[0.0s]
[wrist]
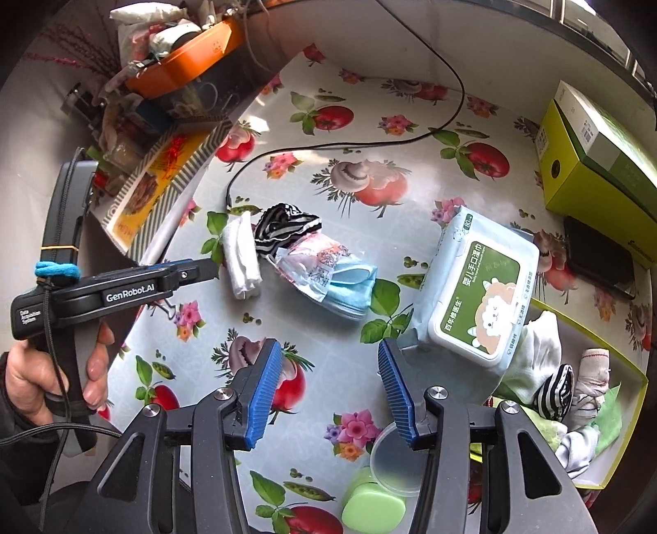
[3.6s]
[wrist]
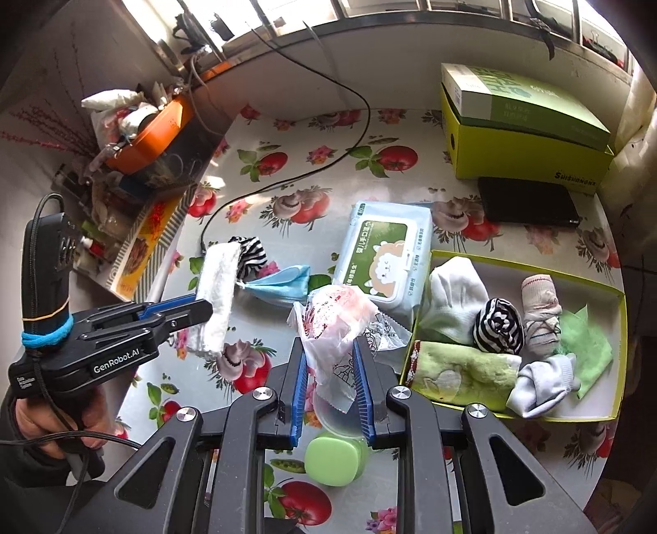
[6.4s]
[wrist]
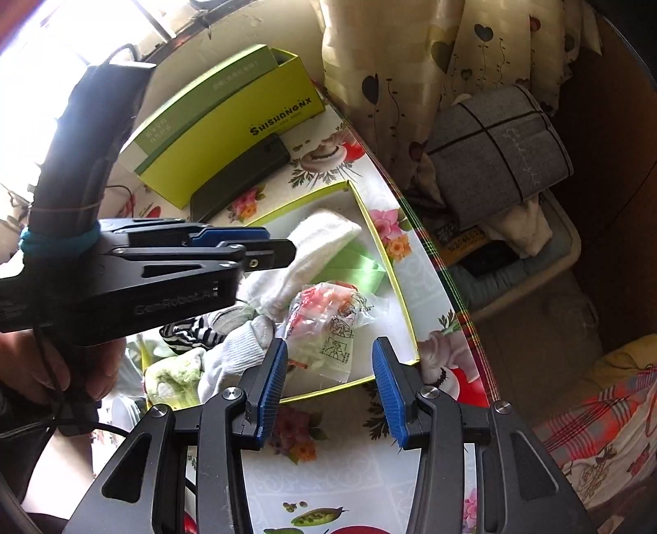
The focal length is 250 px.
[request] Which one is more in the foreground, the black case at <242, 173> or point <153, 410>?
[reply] Point <153, 410>
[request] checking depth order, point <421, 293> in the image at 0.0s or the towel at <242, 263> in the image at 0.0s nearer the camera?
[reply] Point <421, 293> in the image at 0.0s
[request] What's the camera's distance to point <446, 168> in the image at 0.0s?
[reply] Around 0.277 m
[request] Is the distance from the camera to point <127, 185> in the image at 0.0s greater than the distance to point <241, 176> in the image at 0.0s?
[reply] Yes
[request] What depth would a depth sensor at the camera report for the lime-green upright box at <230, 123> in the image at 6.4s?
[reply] Around 0.268 m
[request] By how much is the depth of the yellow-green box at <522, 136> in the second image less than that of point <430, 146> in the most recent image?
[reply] 0.179 m
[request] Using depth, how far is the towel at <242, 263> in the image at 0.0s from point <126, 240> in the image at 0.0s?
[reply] Around 0.356 m
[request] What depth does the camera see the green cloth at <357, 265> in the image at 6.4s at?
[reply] Around 0.198 m
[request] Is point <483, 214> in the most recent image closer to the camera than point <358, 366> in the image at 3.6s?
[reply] No
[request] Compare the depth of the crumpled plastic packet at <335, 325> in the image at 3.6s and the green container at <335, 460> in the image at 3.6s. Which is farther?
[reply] The green container
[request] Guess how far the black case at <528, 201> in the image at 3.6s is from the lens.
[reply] Around 0.255 m
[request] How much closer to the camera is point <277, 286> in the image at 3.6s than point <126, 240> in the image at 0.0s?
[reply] 0.088 m
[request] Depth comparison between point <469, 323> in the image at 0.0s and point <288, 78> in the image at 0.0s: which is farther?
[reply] Point <288, 78> in the image at 0.0s
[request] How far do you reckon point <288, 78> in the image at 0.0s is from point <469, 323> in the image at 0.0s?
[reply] Around 0.455 m
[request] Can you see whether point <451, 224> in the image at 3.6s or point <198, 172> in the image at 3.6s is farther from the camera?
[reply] Point <198, 172> in the image at 3.6s
